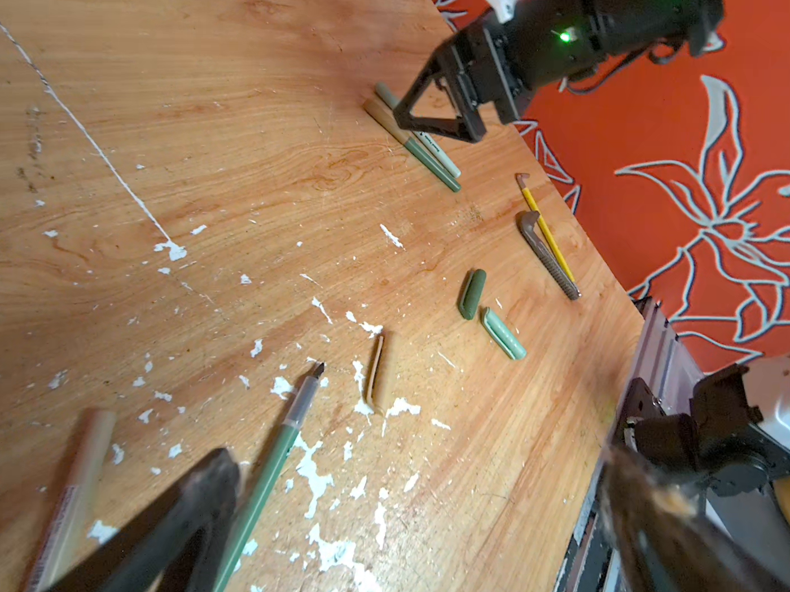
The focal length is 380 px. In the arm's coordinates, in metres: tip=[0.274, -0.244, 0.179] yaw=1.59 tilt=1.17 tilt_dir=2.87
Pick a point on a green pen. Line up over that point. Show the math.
Green pen: pixel (246, 517)
Spot straight below the gripper: (240, 508)
Error right in the picture ≈ 0.002 m
Error up in the picture ≈ -0.004 m
Picture right, in the arm's axes = (cos(yaw), sin(yaw)) = (cos(1.59), sin(1.59)) = (-0.019, 1.000)
Picture up, in the arm's axes = (-sin(yaw), cos(yaw)) = (-1.000, -0.019)
Move = error right × picture right + error up × picture up = 0.002 × (-0.019, 1.000) + (-0.004) × (-1.000, -0.019) = (0.004, 0.002) m
Target = tip + move = (0.274, -0.244) + (0.004, 0.002) = (0.278, -0.242) m
Distance to move = √(0.004² + 0.002²) = 0.004 m
Already lined up (within 0.02 m)? 0.004 < 0.02, so yes
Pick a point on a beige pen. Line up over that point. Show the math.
Beige pen: pixel (77, 498)
Spot straight below the gripper: (240, 508)
Error right in the picture ≈ -0.072 m
Error up in the picture ≈ 0.002 m
Picture right, in the arm's axes = (cos(yaw), sin(yaw)) = (cos(1.59), sin(1.59)) = (-0.019, 1.000)
Picture up, in the arm's axes = (-sin(yaw), cos(yaw)) = (-1.000, -0.019)
Move = error right × picture right + error up × picture up = -0.072 × (-0.019, 1.000) + 0.002 × (-1.000, -0.019) = (-0.001, -0.072) m
Target = tip + move = (0.274, -0.244) + (-0.001, -0.072) = (0.273, -0.316) m
Distance to move = √((-0.001)² + (-0.072)²) = 0.072 m
Already lined up (within 0.02 m)? 0.072 ≥ 0.02, so no
